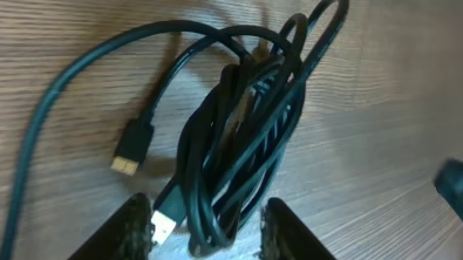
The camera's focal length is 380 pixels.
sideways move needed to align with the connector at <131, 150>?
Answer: left: 4.0 centimeters
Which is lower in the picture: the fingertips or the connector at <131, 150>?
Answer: the fingertips
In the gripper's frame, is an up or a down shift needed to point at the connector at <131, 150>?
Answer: down
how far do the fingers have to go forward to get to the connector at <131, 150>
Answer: 8.9 centimeters
